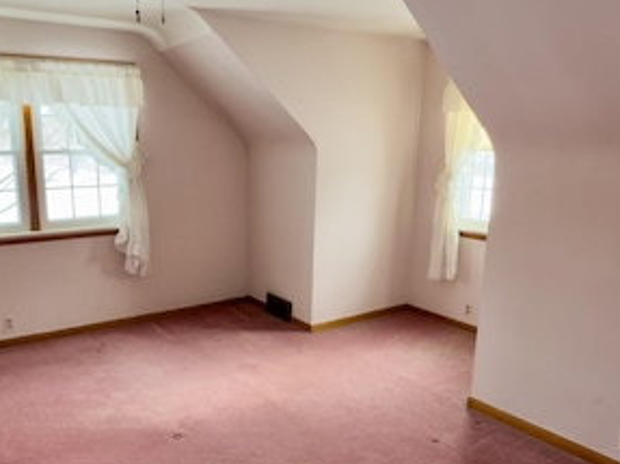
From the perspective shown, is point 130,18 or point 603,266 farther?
point 130,18

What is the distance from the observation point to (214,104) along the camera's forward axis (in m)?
4.74

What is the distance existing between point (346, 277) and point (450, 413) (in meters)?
1.62

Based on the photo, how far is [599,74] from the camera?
97.4 inches

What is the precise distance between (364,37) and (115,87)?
73.8 inches

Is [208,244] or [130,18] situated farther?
[208,244]

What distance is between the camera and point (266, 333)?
4.51m

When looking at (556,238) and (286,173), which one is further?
(286,173)

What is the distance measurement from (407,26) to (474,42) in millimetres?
1739

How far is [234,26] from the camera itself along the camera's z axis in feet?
12.4

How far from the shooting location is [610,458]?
2844 millimetres

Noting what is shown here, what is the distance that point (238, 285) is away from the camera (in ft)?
17.2

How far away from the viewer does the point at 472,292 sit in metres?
4.73

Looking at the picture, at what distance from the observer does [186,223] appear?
188 inches

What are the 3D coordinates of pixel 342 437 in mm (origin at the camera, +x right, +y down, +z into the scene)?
(157, 1084, 3029)

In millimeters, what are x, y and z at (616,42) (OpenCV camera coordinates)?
(1112, -693, 2301)

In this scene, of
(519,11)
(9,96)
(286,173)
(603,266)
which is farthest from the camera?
(286,173)

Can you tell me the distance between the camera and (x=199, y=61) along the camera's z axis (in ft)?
13.8

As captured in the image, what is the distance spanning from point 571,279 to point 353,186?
1.99 metres

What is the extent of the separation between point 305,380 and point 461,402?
0.95 metres

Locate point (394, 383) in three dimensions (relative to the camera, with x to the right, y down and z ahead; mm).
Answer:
(518, 969, 3718)

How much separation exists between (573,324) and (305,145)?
89.2 inches

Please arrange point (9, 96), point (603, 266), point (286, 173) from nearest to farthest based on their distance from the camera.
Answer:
point (603, 266) < point (9, 96) < point (286, 173)
